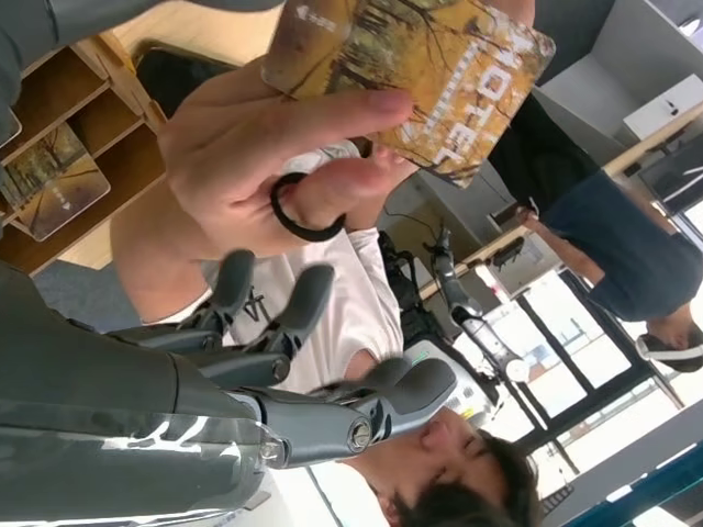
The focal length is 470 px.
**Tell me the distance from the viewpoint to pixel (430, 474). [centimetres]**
59.2

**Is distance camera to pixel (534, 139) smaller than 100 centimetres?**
no

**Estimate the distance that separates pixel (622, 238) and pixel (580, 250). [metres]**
0.144

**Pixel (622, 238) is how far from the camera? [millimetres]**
1769

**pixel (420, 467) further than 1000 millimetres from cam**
no

